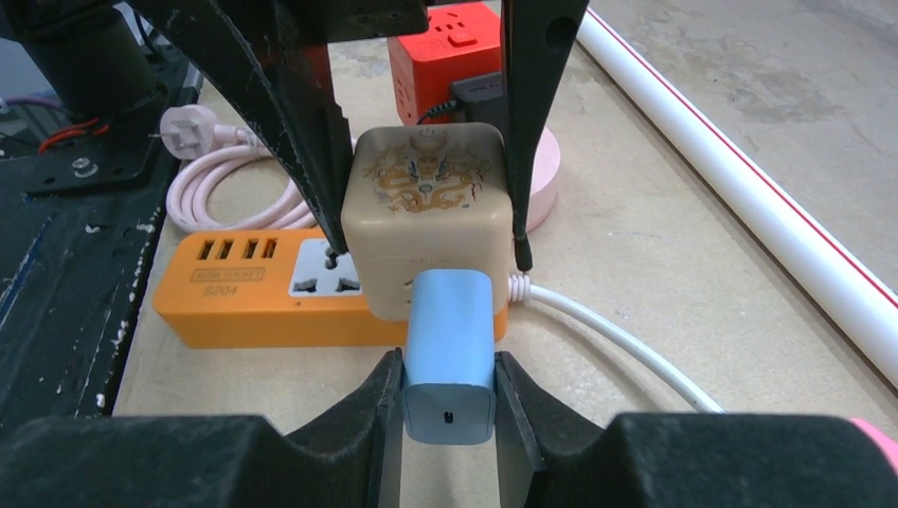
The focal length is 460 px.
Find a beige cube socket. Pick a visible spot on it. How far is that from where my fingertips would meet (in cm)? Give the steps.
Where the fingertips would meet: at (452, 342), depth ≈ 14.8 cm
Beige cube socket: at (428, 201), depth ≈ 14.7 cm
Forward = object depth - fingertip depth = 14.7 - 14.8 = -0.1 cm
Right of the fingertips ≈ -0.8 cm
Down from the fingertips ≈ -4.5 cm
Straight-line distance = √(forward² + right² + down²) = √((-0.1)² + (-0.8)² + (-4.5)²) = 4.6 cm
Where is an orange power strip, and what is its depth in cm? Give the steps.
Pixel: (259, 290)
Opposite edges: (278, 231), (280, 347)
Span in the image = √((280 - 278)² + (347 - 231)²) = 116 px
Physical span ≈ 5.5 cm
Depth = focal length · physical span / span in the image = 460 · 5.5 / 116 = 21.8 cm
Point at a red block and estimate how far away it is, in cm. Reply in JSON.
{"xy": [444, 55], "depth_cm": 22.1}
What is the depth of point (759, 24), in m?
0.44
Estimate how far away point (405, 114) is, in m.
0.27
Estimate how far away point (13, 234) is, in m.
0.26
